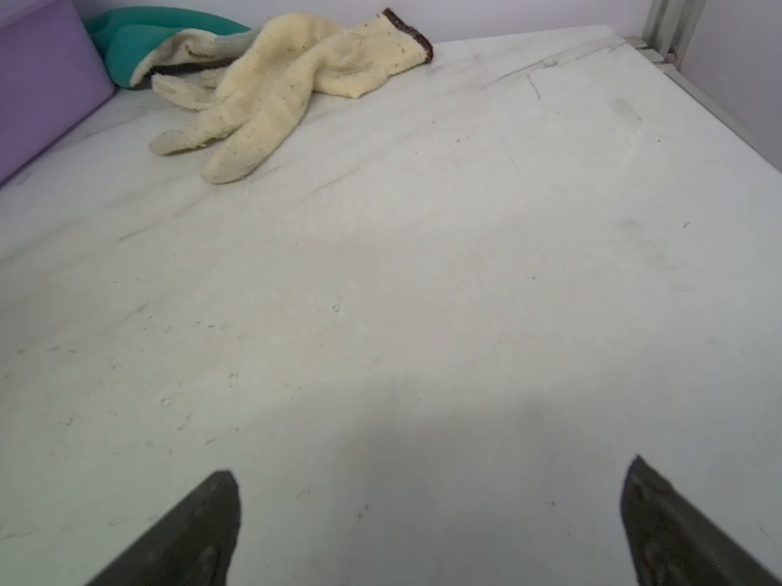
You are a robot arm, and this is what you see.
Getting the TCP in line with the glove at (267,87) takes 12.7 centimetres to the left and 5.9 centimetres up.
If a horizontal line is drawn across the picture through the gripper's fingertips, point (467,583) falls below it.
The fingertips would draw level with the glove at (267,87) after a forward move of 27.9 centimetres.
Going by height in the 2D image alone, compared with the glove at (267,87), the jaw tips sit lower.
